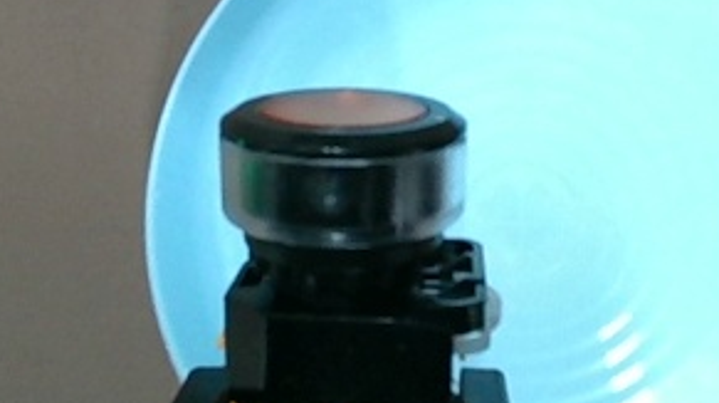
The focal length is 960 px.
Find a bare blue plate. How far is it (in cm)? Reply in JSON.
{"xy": [668, 159], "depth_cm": 24.1}
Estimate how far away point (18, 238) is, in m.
0.259
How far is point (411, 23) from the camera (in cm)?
24.0
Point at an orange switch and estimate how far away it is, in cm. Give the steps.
Position in the image: (344, 208)
Edge pixels: (227, 329), (486, 340)
Apparent span = √((486 − 227)² + (340 − 329)²) = 259 px
Physical span ≈ 3.7 cm
Depth = focal length × physical span / apparent span = 960 × 3.7 / 259 = 13.7 cm
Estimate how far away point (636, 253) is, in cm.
24.5
